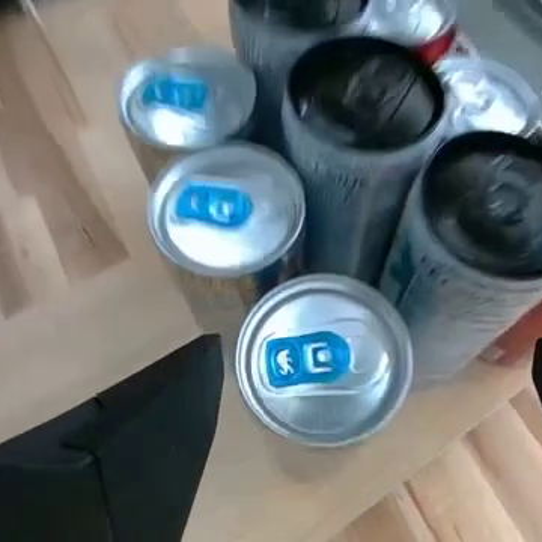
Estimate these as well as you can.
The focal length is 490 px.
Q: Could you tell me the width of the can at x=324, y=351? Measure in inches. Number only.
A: 2.1
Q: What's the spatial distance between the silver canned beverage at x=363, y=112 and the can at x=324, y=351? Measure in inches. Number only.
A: 3.1
